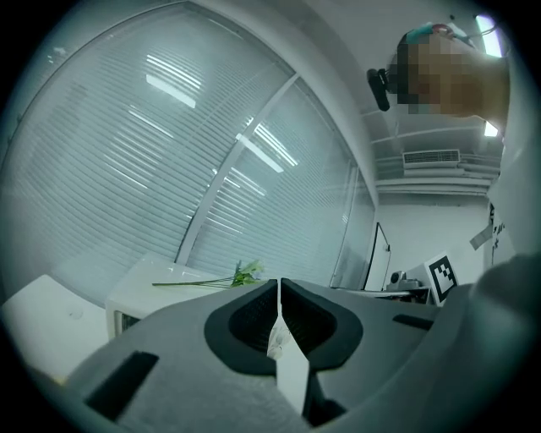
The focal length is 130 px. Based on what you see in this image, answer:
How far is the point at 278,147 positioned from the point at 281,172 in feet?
0.42

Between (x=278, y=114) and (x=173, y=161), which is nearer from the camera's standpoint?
(x=173, y=161)

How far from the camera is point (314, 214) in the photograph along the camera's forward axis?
2.602 feet

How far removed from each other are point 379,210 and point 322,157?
195.8 centimetres

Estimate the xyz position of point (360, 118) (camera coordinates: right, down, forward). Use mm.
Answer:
(1289, -1464, 1409)

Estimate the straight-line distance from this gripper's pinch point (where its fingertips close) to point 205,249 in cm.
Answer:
42.0

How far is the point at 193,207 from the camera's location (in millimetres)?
395

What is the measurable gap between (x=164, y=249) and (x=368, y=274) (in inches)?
50.95

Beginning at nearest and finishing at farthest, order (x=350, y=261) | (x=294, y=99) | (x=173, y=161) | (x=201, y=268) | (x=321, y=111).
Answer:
(x=173, y=161), (x=201, y=268), (x=294, y=99), (x=321, y=111), (x=350, y=261)

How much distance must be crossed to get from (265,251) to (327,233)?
1.769 ft

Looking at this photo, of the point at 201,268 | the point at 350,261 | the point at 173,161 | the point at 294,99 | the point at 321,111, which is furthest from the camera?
the point at 350,261

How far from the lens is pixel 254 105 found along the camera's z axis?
49.5cm

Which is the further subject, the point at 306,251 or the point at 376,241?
the point at 376,241

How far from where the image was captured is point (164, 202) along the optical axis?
337mm

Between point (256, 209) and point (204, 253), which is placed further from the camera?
point (256, 209)

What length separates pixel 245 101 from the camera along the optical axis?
0.47 metres

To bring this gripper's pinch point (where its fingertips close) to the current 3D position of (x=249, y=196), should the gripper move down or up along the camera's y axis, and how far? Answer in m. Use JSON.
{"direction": "up", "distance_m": 0.138}

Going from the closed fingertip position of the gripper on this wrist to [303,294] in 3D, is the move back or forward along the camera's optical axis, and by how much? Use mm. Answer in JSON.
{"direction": "back", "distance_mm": 35}

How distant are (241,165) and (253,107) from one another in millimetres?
306

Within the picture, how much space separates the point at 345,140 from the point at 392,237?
70.41 inches

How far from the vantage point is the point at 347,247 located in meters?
1.16

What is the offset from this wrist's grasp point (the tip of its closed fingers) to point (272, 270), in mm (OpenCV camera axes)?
(-16, 221, 515)

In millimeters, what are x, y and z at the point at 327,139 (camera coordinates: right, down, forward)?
(421, -605, 876)

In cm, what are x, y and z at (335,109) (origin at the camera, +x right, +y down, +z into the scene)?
(58.6, -103.0, 94.3)

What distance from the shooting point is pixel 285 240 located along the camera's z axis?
660 mm

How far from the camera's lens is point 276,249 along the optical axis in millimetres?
632

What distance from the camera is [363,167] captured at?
137.3 cm
